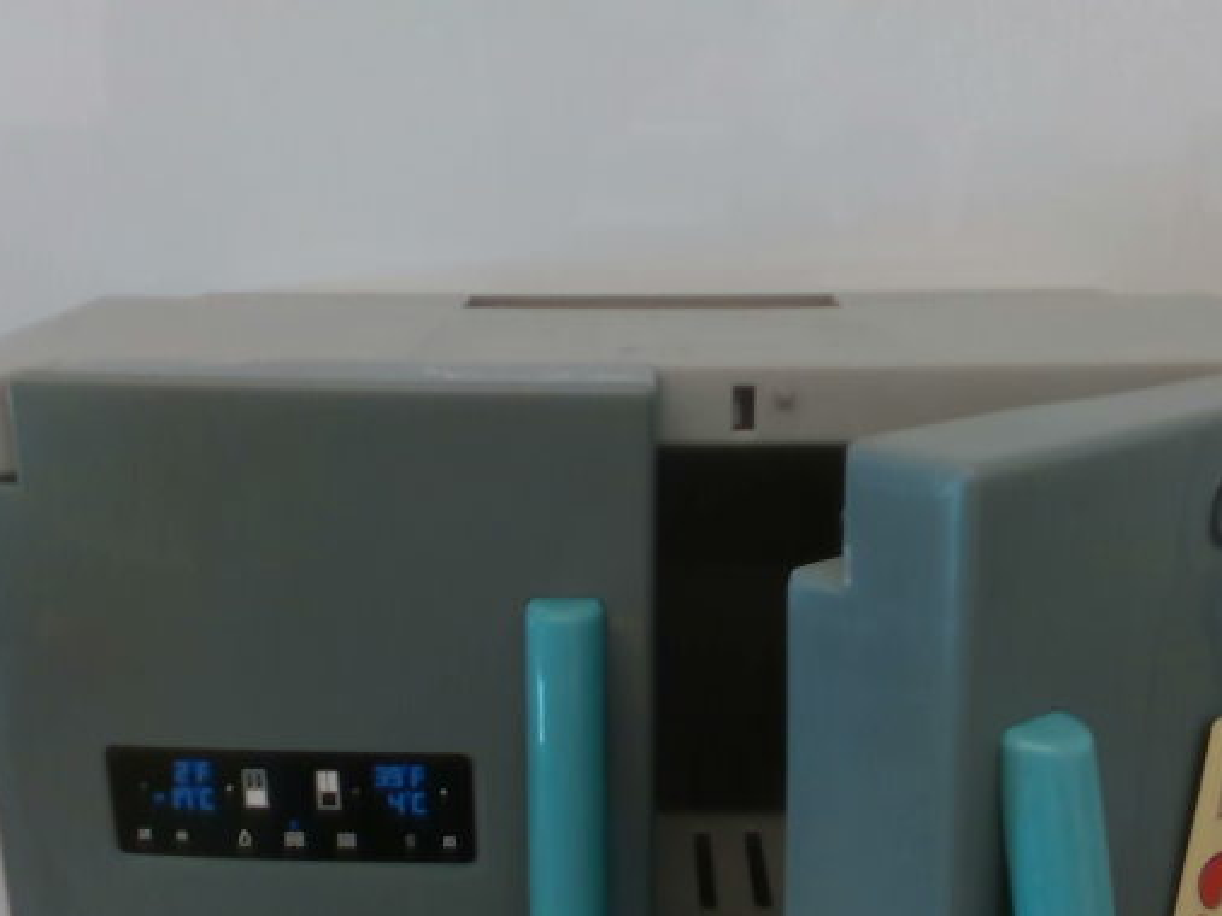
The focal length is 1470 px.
**Figure out the length of the black control panel. Measure in cm.**
It comes to about 8.3 cm.

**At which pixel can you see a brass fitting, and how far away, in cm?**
I don't see any brass fitting in this image.

**Give the pixel coordinates of a pale slotted shelf.**
724,873

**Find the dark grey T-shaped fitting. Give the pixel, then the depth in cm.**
I don't see the dark grey T-shaped fitting anywhere in the frame.

**Point to an upright teal handle, then give the depth in cm.**
567,818, 33.4 cm

